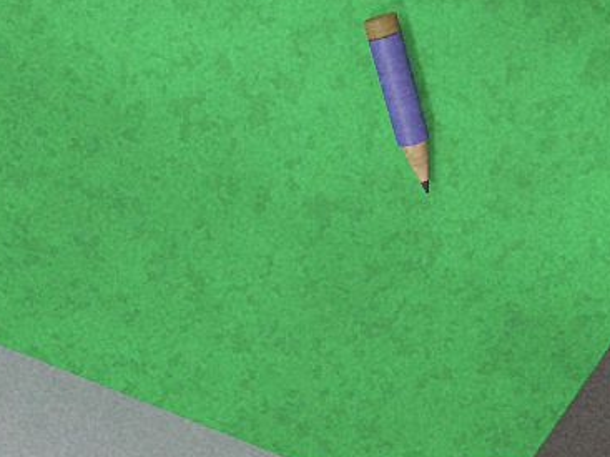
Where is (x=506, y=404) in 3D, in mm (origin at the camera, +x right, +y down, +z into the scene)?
(115, 100, 466)

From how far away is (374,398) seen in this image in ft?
1.54

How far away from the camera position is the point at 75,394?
0.60 metres

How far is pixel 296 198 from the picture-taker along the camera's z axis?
428 mm

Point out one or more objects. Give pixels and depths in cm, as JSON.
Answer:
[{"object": "marker", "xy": [399, 90], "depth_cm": 38.9}]

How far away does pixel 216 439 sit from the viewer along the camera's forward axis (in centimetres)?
61.9

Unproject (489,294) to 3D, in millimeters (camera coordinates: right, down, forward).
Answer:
(99, 36, 442)

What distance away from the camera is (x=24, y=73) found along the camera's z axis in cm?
41.2

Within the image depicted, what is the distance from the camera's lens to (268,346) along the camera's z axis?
0.46m

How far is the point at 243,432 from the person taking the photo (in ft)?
1.58

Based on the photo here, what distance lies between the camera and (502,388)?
462 millimetres
